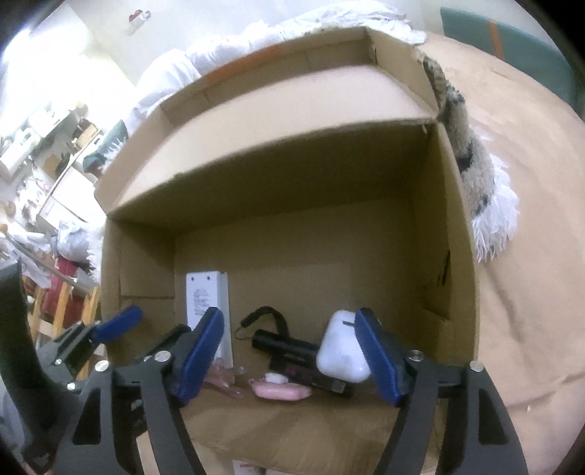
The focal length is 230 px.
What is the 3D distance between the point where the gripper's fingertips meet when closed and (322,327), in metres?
0.067

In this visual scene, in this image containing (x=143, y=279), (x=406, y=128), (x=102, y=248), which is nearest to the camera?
(x=406, y=128)

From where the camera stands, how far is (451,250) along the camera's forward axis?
92 millimetres

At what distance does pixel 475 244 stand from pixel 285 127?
11.1 centimetres

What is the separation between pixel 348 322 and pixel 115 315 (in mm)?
202

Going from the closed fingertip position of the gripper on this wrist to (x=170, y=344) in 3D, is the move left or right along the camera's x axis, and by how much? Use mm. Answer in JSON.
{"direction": "left", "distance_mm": 85}

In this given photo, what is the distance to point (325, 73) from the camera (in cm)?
16.9

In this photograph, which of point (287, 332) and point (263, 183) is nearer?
point (263, 183)

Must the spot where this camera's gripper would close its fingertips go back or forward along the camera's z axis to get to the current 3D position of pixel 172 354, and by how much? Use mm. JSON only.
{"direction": "back", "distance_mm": 57}

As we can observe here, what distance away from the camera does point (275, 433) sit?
0.122 meters

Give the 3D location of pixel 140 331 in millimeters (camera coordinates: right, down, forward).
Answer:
(-165, 85, 195)

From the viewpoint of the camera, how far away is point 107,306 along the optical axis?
0.532ft

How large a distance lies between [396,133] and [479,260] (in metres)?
0.157

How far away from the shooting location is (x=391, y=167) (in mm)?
124

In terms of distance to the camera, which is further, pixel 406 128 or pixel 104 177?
pixel 104 177

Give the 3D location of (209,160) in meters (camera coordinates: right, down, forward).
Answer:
(-0.049, -0.056, 0.121)

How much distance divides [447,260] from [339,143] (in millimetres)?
84

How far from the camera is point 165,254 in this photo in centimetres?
24.6

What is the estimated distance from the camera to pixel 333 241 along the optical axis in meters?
0.192

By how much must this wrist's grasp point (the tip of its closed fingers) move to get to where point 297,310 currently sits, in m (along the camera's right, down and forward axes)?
(0.005, 0.013, 0.065)

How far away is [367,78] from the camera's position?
13.2 cm

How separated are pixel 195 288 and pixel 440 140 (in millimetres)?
236

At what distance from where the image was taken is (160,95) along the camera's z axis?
389mm

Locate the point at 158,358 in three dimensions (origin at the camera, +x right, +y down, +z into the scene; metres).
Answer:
(-0.051, 0.040, 0.069)

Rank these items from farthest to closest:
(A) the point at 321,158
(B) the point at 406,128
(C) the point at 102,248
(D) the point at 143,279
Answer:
(D) the point at 143,279 > (C) the point at 102,248 > (A) the point at 321,158 > (B) the point at 406,128

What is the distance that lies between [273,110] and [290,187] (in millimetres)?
59

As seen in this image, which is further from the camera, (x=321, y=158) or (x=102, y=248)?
(x=102, y=248)
